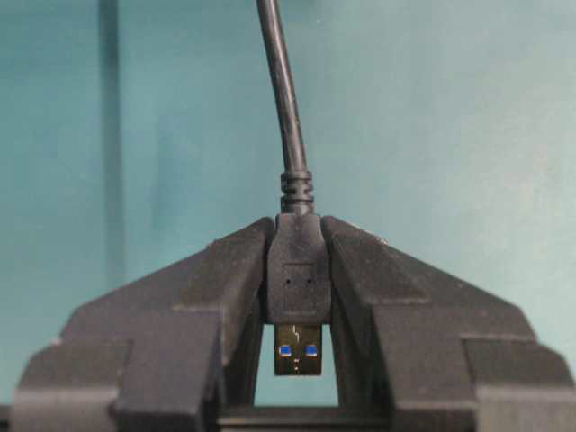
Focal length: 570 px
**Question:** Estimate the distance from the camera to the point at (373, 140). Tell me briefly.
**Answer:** Roughly 0.23 metres.

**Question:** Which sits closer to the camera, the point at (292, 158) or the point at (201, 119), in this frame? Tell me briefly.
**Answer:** The point at (292, 158) sits closer.

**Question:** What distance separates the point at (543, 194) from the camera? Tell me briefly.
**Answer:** Its depth is about 0.25 metres.

